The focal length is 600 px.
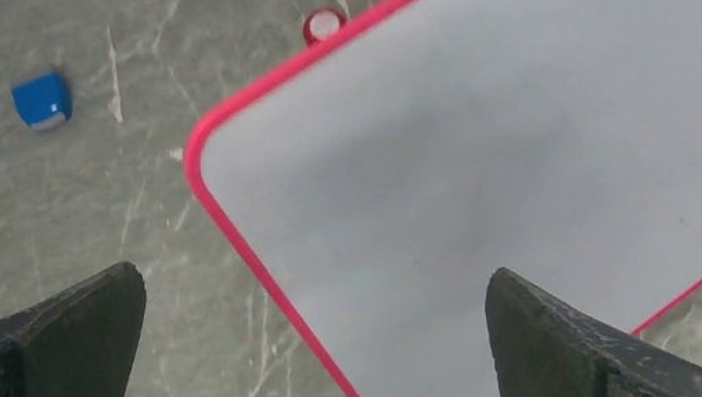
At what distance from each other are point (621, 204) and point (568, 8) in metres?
0.130

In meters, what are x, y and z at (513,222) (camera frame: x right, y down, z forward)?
(0.085, 0.012, 0.315)

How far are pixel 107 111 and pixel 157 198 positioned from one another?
0.337ft

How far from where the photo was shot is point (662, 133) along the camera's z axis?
333 millimetres

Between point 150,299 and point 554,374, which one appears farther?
point 150,299

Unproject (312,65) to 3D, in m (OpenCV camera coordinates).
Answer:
(-0.015, -0.052, 0.236)

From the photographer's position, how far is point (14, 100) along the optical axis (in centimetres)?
52.8

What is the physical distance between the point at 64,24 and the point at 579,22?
496 millimetres

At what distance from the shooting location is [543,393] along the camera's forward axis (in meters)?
0.105

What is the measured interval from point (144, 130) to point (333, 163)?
327 mm

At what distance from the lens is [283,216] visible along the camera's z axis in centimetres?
25.9

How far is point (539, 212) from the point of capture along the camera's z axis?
0.320 metres

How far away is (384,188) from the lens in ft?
0.899

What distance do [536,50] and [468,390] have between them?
206 mm

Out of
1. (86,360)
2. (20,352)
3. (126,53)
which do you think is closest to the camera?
(20,352)

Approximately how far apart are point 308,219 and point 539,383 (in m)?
0.168

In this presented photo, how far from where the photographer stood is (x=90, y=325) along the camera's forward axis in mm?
114

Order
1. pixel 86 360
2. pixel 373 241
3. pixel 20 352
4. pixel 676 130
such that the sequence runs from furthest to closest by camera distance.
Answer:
1. pixel 676 130
2. pixel 373 241
3. pixel 86 360
4. pixel 20 352

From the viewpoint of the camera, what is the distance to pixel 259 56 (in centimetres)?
54.6

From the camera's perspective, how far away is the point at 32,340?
9.3 cm

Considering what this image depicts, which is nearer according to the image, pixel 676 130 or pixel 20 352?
pixel 20 352

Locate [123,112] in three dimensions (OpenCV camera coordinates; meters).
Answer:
(-0.206, -0.078, 0.538)

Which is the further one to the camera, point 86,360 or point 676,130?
point 676,130
